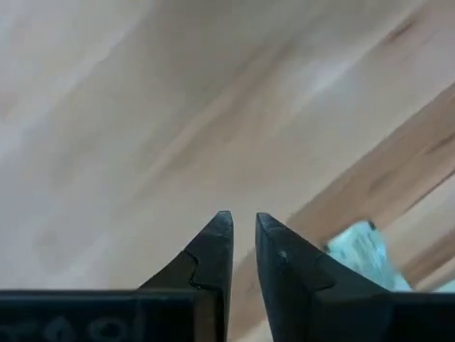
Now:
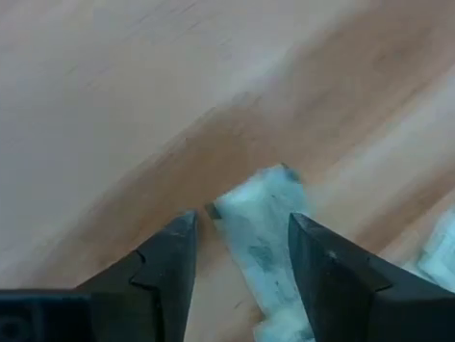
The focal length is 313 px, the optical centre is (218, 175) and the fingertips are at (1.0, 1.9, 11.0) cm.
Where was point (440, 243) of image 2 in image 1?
out of view
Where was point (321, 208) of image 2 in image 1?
[391, 245]
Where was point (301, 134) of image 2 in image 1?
[378, 201]
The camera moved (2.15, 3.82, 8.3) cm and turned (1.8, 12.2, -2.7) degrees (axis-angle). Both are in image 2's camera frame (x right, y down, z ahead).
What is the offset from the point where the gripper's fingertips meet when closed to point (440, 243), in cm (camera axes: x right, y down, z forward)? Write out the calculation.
In image 1: out of view, so can't triangulate
Depth ~ 12.8 cm
Right of the camera = (x - centre x) * depth / focal length = (440 - 218) * 12.8 / 313 = 9.1 cm
Down from the camera = (y - centre y) * depth / focal length = (243 - 175) * 12.8 / 313 = 2.8 cm
Offset = (right, down, depth) - fingertips = (9.1, 2.8, 12.8) - (1.0, 1.9, 11.0) = (8.1, 0.9, 1.8) cm
If I closed now, would that point be between the fingertips? no
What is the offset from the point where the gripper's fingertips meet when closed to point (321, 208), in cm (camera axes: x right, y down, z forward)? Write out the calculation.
In image 1: (391, 245)
Lens distortion: small
With the camera's turn undone = (391, 245) rotated by (-1.8, -12.2, 2.7) degrees = (310, 255)
Disparity in y = 255 - 208 = 47 px
Pixels from centre = 255 - 175 = 80 px
Depth = (focal length * move down - pixels from centre * move ahead) / disparity = (313 * 3.82 - 80 * 8.3) / 47 = (1195.66 - 664) / 47 = 531.66 / 47 = 11.3 cm
Right of the camera = (x - centre x) * depth / focal length = (321 - 218) * 11.3 / 313 = 3.7 cm
Down from the camera = (y - centre y) * depth / focal length = (208 - 175) * 11.3 / 313 = 1.2 cm
Offset = (right, down, depth) - fingertips = (3.7, 1.2, 11.3) - (1.0, 1.9, 11.0) = (2.7, -0.7, 0.3) cm
If I closed now, would that point be between the fingertips? maybe
